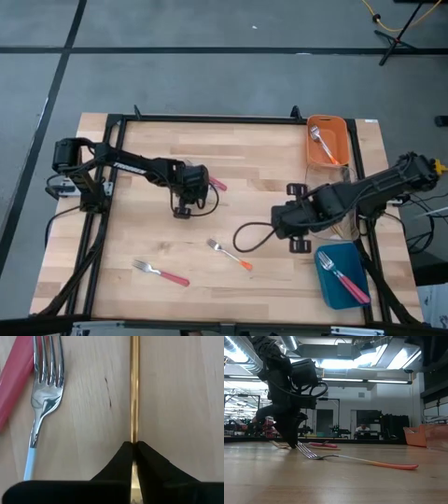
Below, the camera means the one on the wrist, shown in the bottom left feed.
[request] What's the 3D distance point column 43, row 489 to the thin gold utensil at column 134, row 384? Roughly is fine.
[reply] 9cm.
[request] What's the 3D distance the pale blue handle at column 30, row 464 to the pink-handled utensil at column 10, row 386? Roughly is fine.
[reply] 5cm.
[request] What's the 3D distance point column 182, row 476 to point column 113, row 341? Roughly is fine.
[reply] 9cm.
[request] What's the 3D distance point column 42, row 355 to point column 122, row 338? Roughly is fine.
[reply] 6cm.
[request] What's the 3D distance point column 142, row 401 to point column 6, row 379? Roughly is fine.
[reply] 9cm.
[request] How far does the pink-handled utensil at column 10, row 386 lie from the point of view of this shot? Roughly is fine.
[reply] 11cm.
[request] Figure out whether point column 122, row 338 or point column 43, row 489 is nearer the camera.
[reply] Point column 43, row 489.
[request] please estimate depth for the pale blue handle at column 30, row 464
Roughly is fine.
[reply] 11cm.
